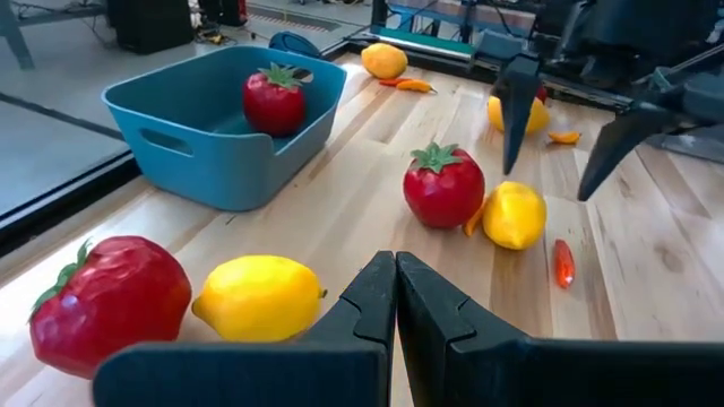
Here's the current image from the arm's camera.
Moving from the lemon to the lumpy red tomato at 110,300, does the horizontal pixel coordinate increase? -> No
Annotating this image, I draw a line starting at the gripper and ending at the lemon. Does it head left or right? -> Left
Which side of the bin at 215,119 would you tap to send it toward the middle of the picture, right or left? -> Left
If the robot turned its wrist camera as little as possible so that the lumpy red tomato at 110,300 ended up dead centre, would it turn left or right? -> Left
